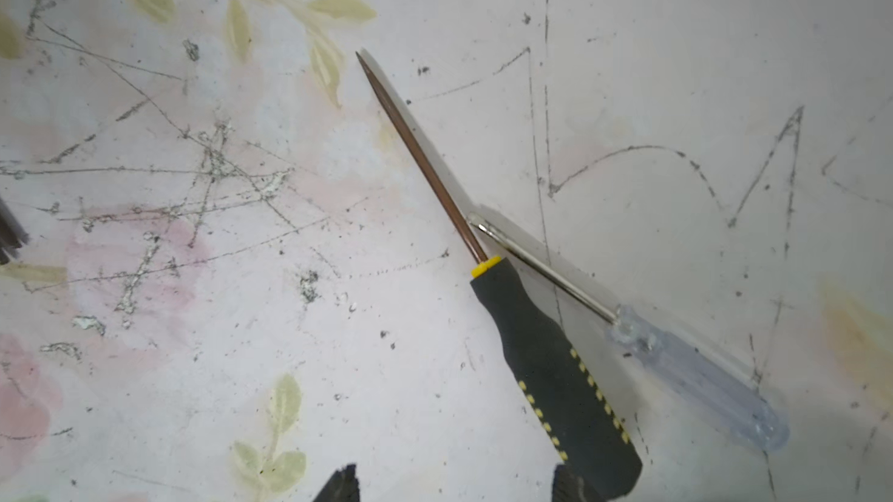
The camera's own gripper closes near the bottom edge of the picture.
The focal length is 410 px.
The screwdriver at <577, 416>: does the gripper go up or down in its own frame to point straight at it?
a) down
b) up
a
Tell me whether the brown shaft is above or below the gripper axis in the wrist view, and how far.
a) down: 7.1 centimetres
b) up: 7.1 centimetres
b
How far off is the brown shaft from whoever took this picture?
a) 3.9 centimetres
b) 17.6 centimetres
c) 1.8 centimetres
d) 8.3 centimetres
b
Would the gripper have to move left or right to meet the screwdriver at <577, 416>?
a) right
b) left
a
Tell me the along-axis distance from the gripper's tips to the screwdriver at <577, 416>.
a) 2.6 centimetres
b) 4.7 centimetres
b
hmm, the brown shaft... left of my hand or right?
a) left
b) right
a
